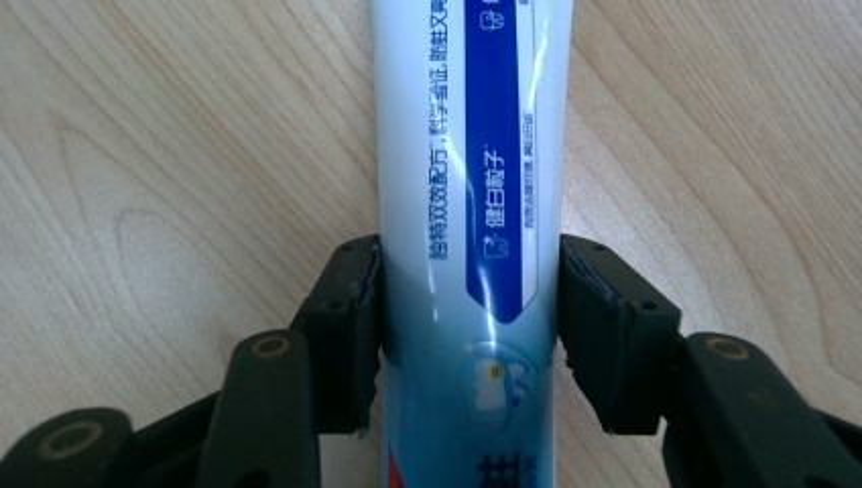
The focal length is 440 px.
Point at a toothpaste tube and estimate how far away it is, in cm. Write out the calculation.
Position in the image: (470, 55)
Endpoints: (383, 244), (558, 244)
Size in pixels = 558 − 383 = 175 px
Physical size ≈ 3.3 cm
Distance from the camera = focal length × physical size ÷ size in pixels = 440 × 3.3 ÷ 175 = 8.3 cm
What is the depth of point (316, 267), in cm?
11.7
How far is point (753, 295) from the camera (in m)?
0.12
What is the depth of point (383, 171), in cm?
8.7
